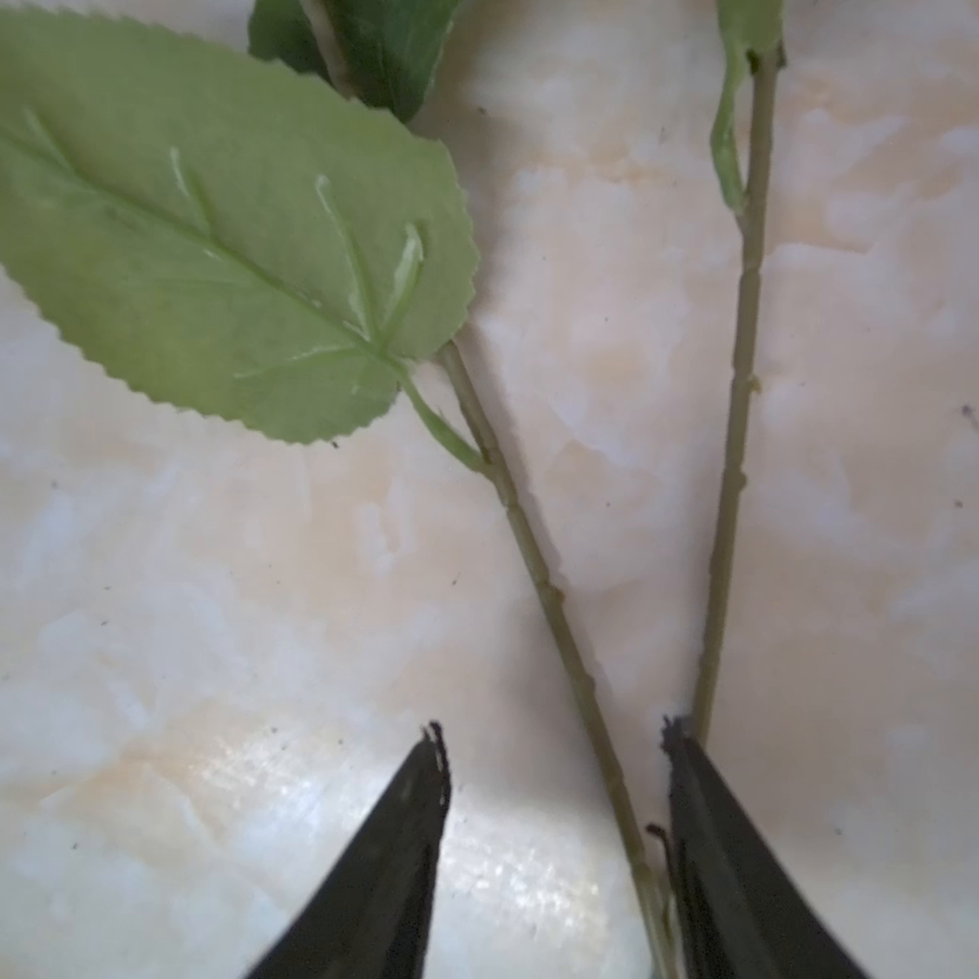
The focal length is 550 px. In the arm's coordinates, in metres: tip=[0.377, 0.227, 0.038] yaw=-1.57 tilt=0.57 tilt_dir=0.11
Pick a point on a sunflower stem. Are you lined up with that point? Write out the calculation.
Sunflower stem: at (545, 592)
Going straight down, the gripper lands at: (563, 740)
Error right in the image ≈ -0.004 m
Error up in the image ≈ 0.029 m
Image right, in the arm's axes = (cos(yaw), sin(yaw)) = (cos(-1.57), sin(-1.57)) = (0.001, -1.000)
Image up, in the arm's axes = (-sin(yaw), cos(yaw)) = (1.000, 0.001)
Move = error right * image right + error up * image up = -0.004 * (0.001, -1.000) + 0.029 * (1.000, 0.001) = (0.029, 0.004) m
Goal = tip + move = (0.377, 0.227) + (0.029, 0.004) = (0.406, 0.231) m
Length of the move = sqrt(0.029^2 + 0.004^2) = 0.029 m
Lined up (within 0.02 m)? 0.029 >= 0.02, so no
